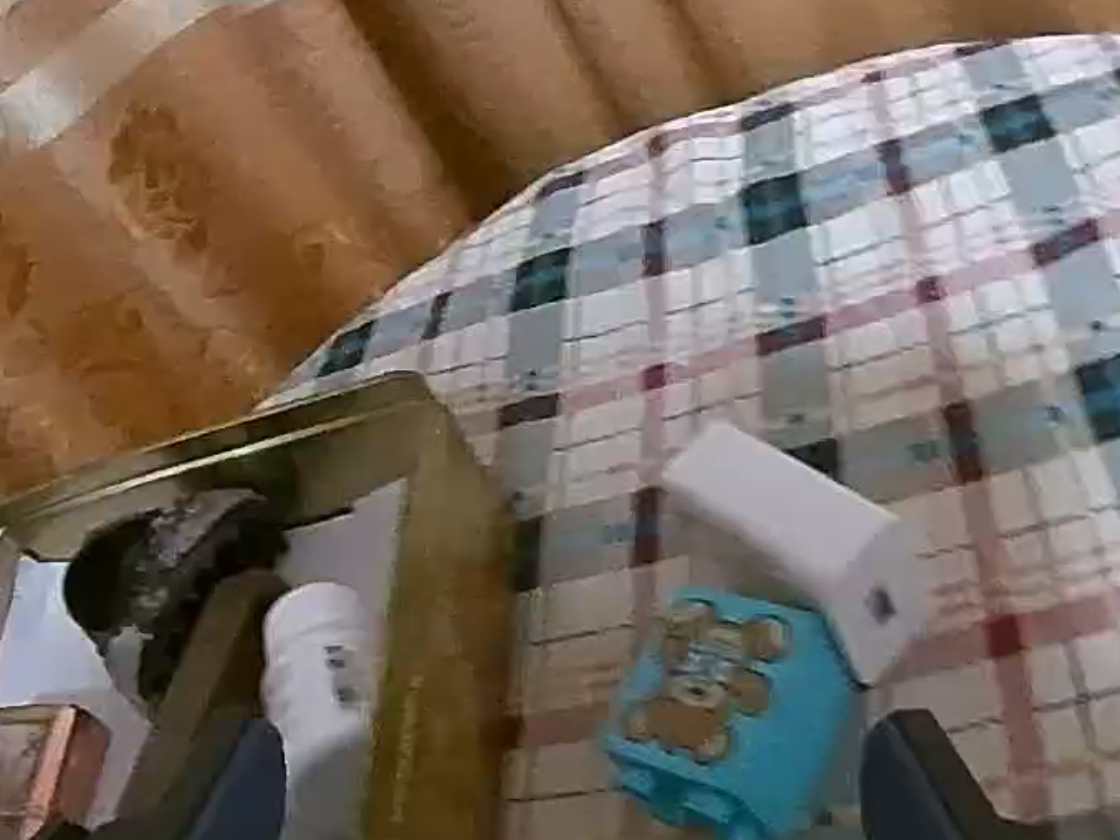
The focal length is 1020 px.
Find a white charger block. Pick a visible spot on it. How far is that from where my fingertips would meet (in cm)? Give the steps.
Where the fingertips would meet: pixel (576, 736), depth: about 12.9 cm
White charger block: pixel (854, 559), depth: about 17.8 cm
Forward = object depth - fingertip depth = 17.8 - 12.9 = 4.9 cm
Right of the fingertips: about 5.1 cm
Down from the fingertips: about -1.8 cm
Straight-line distance = sqrt(forward^2 + right^2 + down^2) = sqrt(4.9^2 + 5.1^2 + (-1.8)^2) = 7.3 cm
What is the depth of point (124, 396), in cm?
62.8
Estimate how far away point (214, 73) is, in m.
0.483
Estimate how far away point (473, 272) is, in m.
0.359
